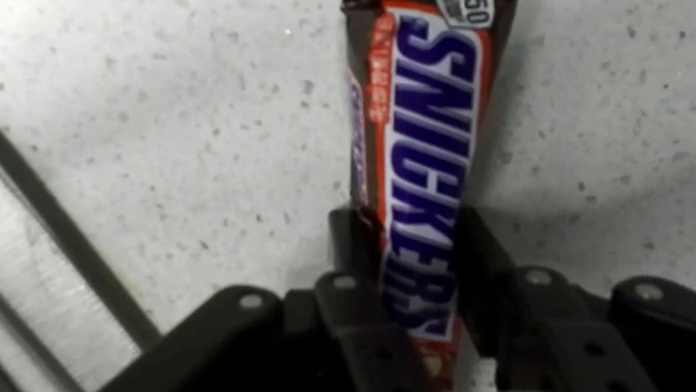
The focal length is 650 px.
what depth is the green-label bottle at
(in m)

Green-label bottle not found

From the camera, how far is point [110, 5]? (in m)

0.153 metres

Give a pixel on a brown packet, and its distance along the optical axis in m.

[428, 90], 0.137 metres

